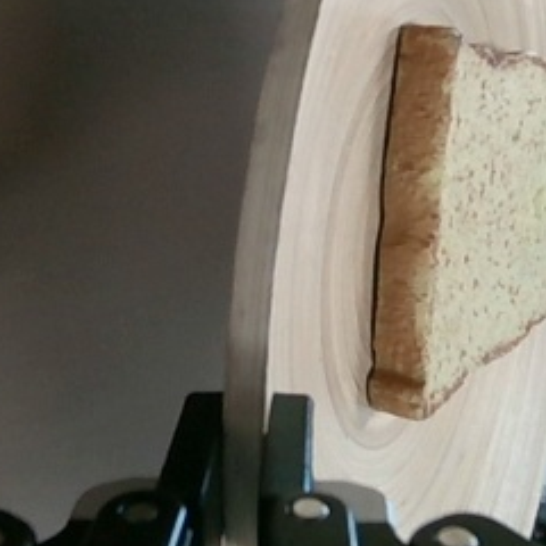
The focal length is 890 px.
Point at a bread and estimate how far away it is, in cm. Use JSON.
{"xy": [483, 146], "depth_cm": 25.0}
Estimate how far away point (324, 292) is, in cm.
20.7
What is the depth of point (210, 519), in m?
0.138
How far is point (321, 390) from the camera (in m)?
0.211
